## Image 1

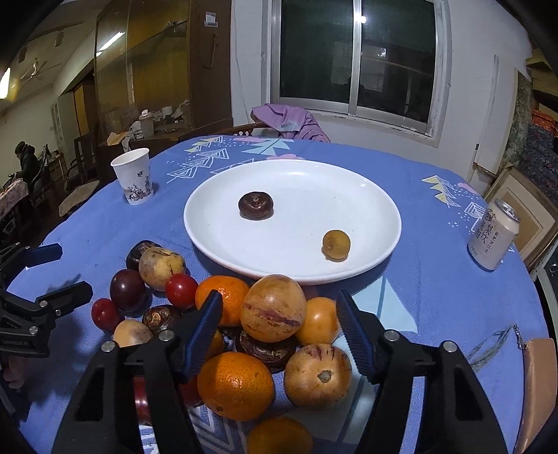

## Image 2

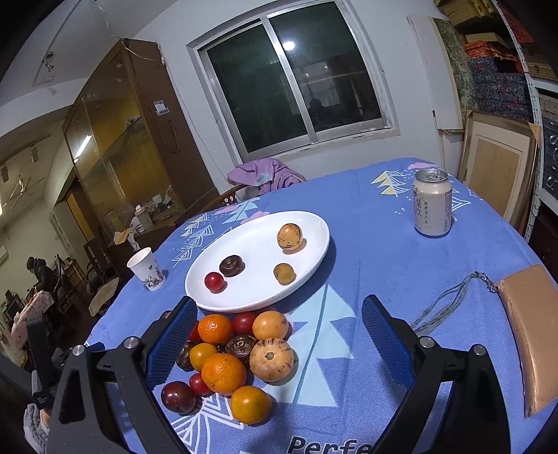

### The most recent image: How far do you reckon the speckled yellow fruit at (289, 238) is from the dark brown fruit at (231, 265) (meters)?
They're about 0.107 m apart.

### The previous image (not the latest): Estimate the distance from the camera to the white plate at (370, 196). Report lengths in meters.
Roughly 0.279 m from the viewpoint.

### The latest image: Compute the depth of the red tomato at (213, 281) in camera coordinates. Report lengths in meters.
The depth is 0.324 m.

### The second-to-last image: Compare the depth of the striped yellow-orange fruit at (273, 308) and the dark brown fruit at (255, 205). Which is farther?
The dark brown fruit lies farther out.

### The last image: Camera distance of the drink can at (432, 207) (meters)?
0.244 m, roughly.

